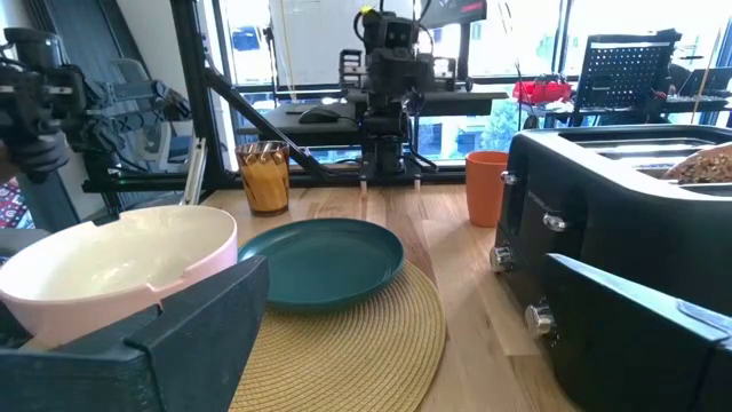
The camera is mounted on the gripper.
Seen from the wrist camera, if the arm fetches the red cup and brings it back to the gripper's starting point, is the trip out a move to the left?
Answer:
No
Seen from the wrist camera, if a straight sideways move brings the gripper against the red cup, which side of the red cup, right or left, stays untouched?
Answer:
Right
